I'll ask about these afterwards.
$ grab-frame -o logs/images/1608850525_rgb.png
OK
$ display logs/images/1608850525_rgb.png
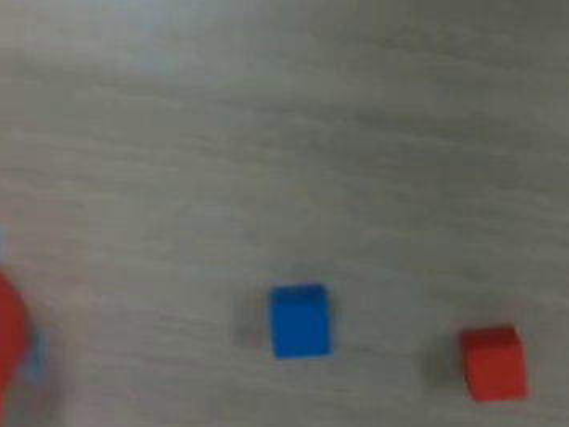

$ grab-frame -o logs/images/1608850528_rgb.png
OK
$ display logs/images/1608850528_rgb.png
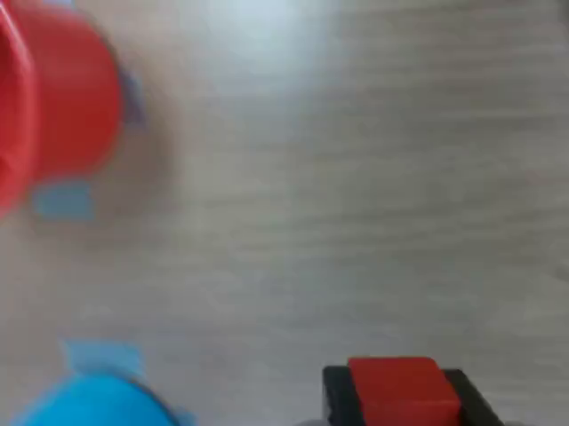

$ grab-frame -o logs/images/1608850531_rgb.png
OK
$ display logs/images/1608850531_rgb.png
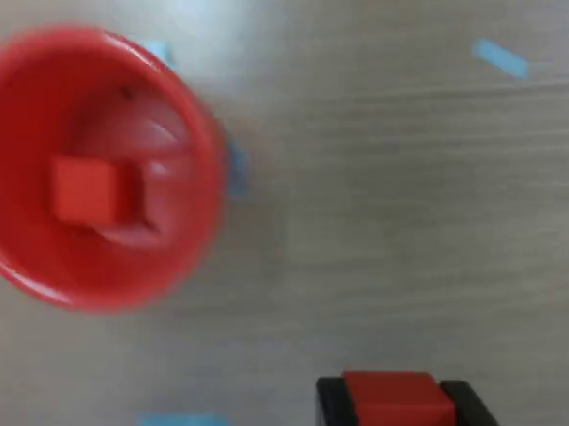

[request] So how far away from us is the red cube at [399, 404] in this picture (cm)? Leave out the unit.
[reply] 14.2
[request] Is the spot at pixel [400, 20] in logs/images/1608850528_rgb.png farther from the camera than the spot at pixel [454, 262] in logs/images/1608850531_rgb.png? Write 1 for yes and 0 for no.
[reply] 0
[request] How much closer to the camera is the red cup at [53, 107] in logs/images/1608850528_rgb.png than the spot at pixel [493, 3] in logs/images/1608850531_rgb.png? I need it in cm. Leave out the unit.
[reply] 6.3
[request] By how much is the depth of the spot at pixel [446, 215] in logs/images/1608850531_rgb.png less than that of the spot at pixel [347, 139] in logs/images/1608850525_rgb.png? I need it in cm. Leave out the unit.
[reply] 17.3
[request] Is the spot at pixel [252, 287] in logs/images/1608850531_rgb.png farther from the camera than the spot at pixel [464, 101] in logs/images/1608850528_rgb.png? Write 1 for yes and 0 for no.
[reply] 1
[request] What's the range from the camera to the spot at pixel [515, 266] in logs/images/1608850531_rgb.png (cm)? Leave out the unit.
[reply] 27.2
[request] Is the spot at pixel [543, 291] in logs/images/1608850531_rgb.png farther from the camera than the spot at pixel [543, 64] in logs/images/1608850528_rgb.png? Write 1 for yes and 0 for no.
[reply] 1
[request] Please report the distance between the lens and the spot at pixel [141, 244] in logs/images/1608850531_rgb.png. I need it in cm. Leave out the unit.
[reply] 27.3
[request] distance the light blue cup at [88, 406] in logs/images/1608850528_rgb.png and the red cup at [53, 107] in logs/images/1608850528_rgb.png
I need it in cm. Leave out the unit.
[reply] 14.6
